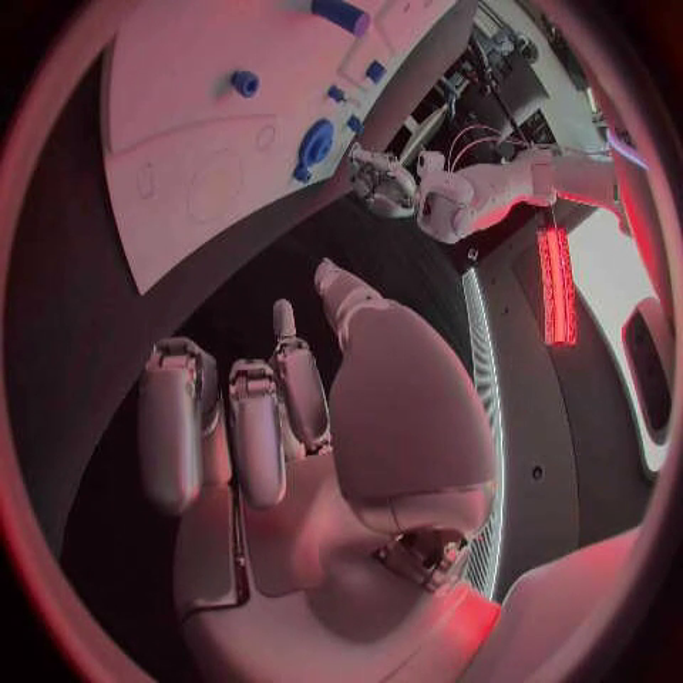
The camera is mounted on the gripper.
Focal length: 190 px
From this vantage point, how far off is the surface at (x=199, y=228)?
0.151 meters
Say how far the surface at (x=199, y=228) is from the surface at (x=236, y=161).
0.064 meters
Which is the closer of the two, the surface at (x=236, y=161) or the surface at (x=503, y=332)?
the surface at (x=236, y=161)
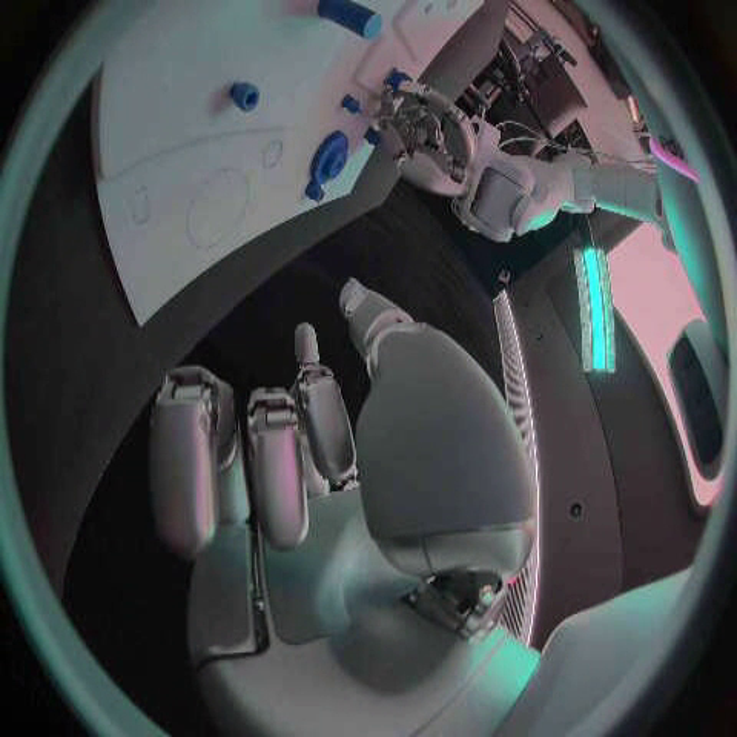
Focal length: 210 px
From this vantage point, how far off is the surface at (x=264, y=191)?
0.169 meters
Say how far the surface at (x=533, y=284) is from the surface at (x=341, y=154).
2.796 meters
Which is the closer of the two, the surface at (x=533, y=284) or the surface at (x=258, y=169)?
the surface at (x=258, y=169)
